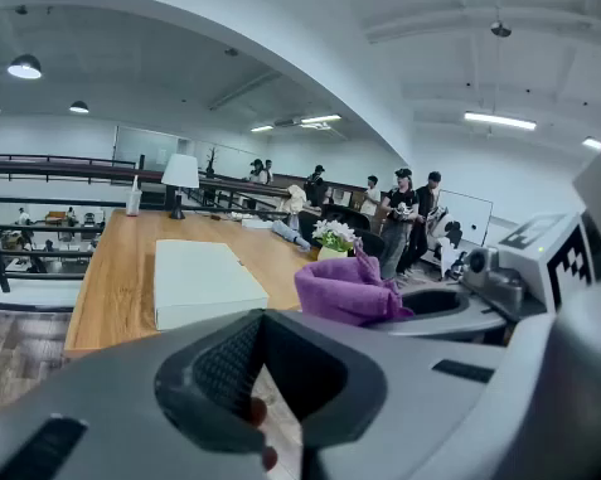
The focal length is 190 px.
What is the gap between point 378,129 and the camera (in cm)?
282.2

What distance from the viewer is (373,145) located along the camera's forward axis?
4.64m

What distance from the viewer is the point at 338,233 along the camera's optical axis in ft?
2.80

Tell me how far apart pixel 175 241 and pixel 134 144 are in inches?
240.38

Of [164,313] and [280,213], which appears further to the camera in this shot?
[280,213]

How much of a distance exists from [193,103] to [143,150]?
2.13 m

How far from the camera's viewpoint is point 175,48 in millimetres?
1848

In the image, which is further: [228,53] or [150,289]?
[228,53]

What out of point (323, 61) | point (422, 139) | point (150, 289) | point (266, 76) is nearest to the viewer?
point (150, 289)

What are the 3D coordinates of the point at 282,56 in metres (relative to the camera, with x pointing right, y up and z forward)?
(-0.081, 1.643, 1.247)

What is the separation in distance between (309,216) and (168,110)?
5.84 meters

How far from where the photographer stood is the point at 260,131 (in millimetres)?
5672

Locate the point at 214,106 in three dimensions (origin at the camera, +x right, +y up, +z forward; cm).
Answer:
(-249.7, 408.0, 452.0)

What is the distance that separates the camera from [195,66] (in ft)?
8.20

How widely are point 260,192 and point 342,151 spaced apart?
442.9cm

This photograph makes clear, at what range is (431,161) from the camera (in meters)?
4.03

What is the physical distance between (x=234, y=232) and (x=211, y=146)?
5.49 metres

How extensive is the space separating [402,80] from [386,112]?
783 millimetres

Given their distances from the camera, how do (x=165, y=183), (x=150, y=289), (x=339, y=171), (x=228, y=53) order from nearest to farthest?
(x=150, y=289) → (x=165, y=183) → (x=228, y=53) → (x=339, y=171)

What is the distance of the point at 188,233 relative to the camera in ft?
2.53

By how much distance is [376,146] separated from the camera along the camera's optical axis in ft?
15.12

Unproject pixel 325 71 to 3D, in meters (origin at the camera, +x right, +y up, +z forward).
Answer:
(0.370, 1.857, 1.665)

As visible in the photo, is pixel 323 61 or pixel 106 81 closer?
pixel 323 61
